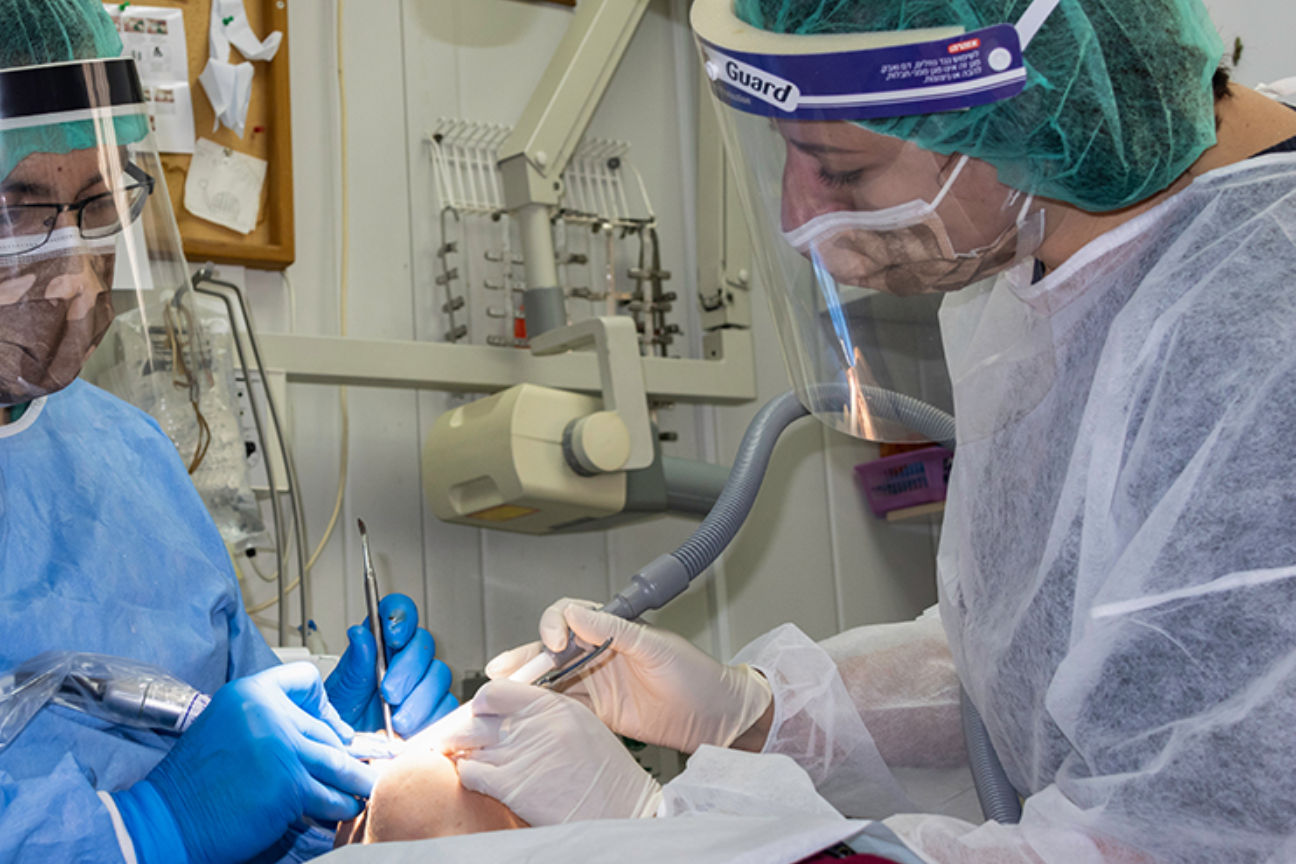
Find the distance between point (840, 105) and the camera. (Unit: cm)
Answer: About 109.9 centimetres from the camera.
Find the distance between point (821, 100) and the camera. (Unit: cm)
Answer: About 110.4 centimetres from the camera.
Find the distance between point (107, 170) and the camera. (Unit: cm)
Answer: About 120.7 centimetres from the camera.
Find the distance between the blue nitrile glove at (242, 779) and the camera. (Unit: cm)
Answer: About 114.4 centimetres from the camera.
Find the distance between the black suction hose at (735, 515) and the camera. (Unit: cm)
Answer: About 147.5 centimetres from the camera.
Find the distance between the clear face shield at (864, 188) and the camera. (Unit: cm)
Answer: About 113.7 centimetres from the camera.
